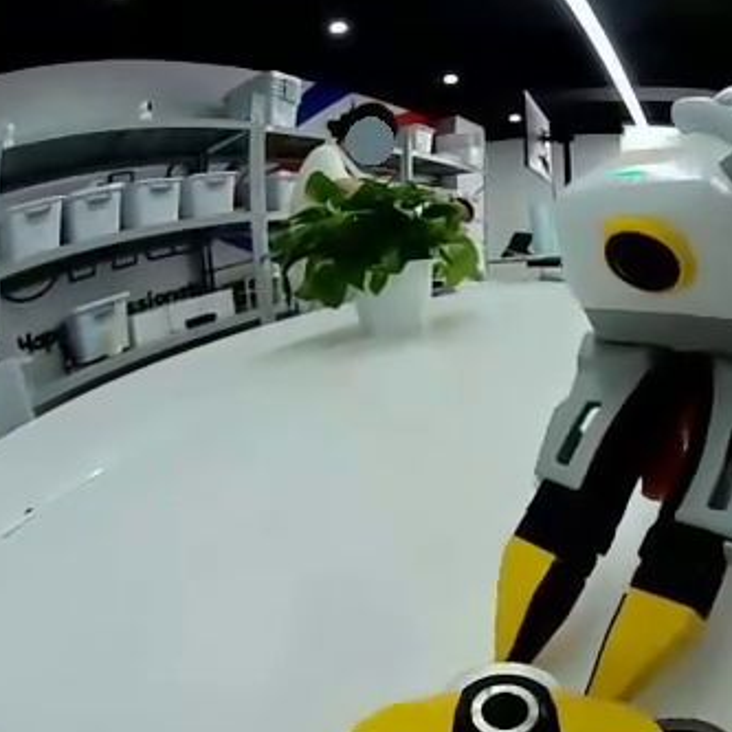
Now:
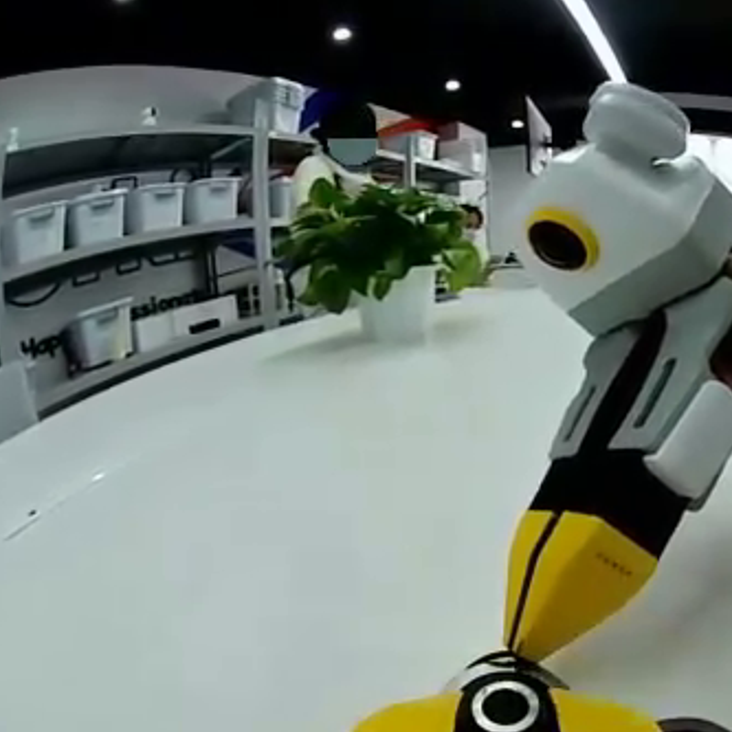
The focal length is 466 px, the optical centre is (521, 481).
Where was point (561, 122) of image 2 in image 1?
[560, 115]
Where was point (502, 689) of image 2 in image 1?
[501, 692]
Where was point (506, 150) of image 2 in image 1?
[503, 144]
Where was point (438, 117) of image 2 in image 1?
[436, 111]
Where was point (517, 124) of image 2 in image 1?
[515, 118]
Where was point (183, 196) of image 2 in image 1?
[179, 191]
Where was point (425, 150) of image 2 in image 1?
[422, 144]
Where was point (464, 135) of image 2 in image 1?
[462, 129]
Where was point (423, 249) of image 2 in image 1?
[419, 243]
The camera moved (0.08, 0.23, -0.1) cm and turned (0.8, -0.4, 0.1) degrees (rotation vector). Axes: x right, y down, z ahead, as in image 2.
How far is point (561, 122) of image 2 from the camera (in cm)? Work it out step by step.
In image 1: (560, 115)
Lens distortion: too large to triangulate
Depth by eye ~ 437.4 cm
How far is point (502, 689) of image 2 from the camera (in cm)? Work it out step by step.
In image 1: (501, 692)
Lens distortion: too large to triangulate
Depth by eye ~ 12.5 cm
